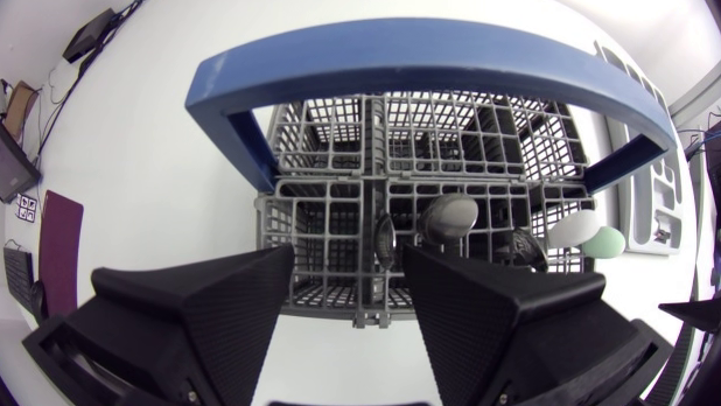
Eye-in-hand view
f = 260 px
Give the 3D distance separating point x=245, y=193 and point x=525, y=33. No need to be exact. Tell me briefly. Just about 27 cm.
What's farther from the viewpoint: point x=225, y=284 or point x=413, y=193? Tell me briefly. Farther: point x=413, y=193
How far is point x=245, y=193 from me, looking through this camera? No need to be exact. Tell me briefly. Looks like 26 cm.
